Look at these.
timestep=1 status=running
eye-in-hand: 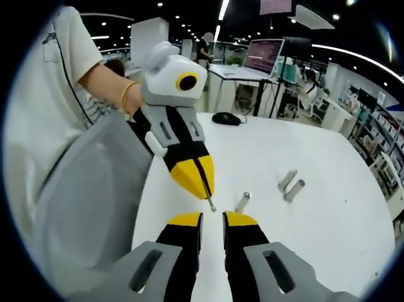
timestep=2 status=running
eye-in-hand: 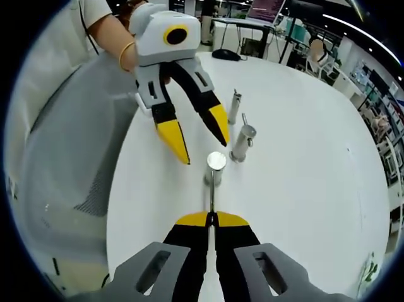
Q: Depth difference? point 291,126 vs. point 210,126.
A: 95 mm
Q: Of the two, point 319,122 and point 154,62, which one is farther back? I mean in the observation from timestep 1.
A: point 319,122
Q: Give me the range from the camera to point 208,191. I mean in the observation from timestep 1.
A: 143 mm
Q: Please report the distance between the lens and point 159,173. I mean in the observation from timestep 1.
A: 300 mm
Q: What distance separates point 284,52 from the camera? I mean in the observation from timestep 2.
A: 1215 mm
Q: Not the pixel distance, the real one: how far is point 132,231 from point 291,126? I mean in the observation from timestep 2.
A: 353 mm
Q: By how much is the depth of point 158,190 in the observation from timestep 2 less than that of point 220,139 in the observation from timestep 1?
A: 243 mm
